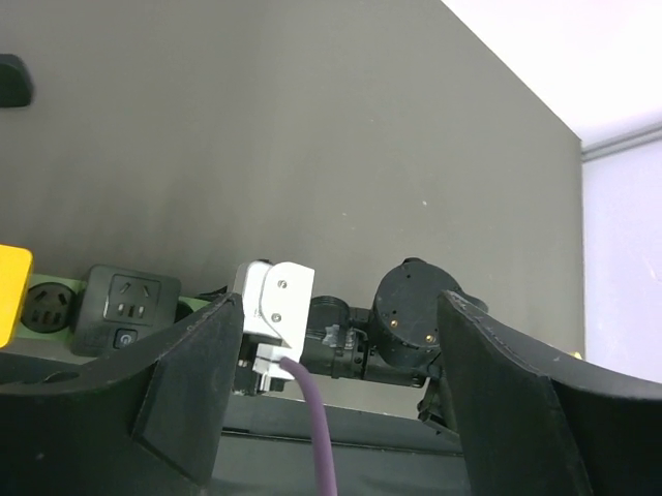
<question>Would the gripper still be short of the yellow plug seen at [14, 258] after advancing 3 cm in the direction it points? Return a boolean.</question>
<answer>true</answer>
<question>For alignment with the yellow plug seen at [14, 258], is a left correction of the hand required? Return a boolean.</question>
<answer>true</answer>
